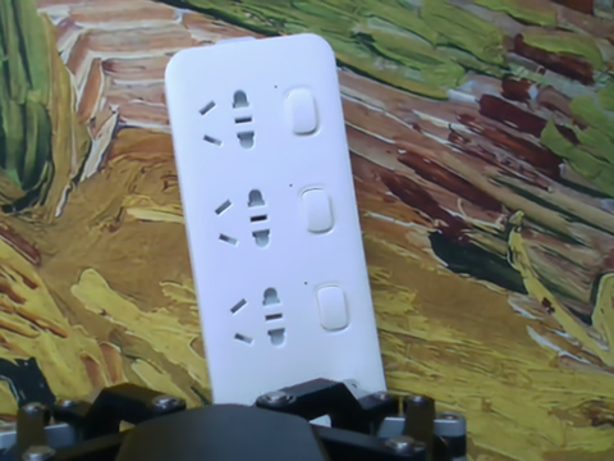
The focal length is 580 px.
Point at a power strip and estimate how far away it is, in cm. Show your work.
Pixel: (253, 88)
Endpoints: (187, 234), (356, 208)
Size in the image = √((356 − 187)² + (234 − 208)²) = 171 px
True size ≈ 7.2 cm
Distance = focal length × true size ÷ size in the image = 580 × 7.2 ÷ 171 = 24.4 cm
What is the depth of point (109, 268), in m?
0.261
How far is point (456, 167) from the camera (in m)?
0.278
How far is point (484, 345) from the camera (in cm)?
27.9
